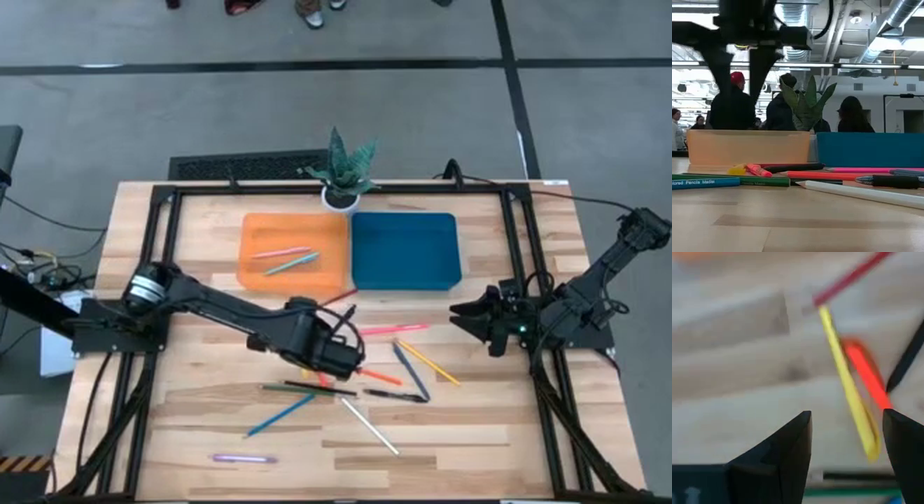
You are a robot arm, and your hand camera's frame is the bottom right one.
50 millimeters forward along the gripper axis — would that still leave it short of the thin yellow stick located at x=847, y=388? Yes
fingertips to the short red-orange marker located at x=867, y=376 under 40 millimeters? No
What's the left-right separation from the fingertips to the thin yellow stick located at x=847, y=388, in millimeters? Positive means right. +9
